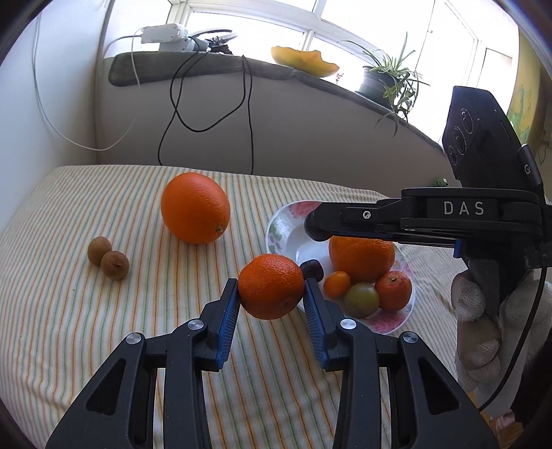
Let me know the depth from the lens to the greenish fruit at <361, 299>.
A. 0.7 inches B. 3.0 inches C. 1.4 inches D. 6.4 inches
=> D
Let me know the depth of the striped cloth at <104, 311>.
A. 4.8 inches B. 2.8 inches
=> A
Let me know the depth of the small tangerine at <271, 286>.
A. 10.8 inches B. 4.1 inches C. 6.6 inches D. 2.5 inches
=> B
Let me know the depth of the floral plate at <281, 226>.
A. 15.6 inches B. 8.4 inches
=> B
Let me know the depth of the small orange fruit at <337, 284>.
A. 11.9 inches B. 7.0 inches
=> B
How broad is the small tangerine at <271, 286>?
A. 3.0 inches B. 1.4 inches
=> B
